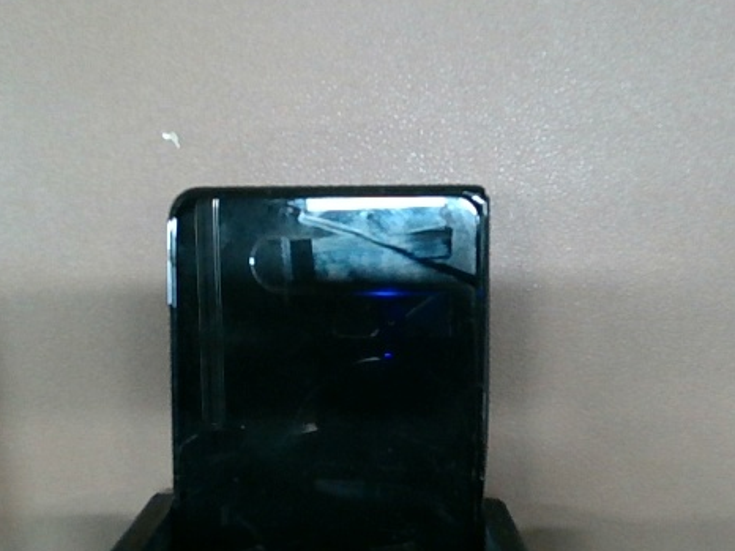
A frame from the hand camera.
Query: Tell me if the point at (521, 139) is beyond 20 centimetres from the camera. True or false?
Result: False
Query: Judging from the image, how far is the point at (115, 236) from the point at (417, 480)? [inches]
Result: Taking depth into account, the point at (115, 236) and the point at (417, 480) are 3.5 inches apart.
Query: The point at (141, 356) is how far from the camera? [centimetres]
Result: In camera coordinates, the point at (141, 356) has a depth of 14.6 centimetres.
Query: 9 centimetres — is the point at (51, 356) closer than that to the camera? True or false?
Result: False
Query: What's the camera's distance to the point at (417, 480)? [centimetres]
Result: Seen from the camera, the point at (417, 480) lies at a depth of 12.9 centimetres.
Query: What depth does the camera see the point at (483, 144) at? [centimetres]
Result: The point at (483, 144) has a depth from the camera of 13.9 centimetres.
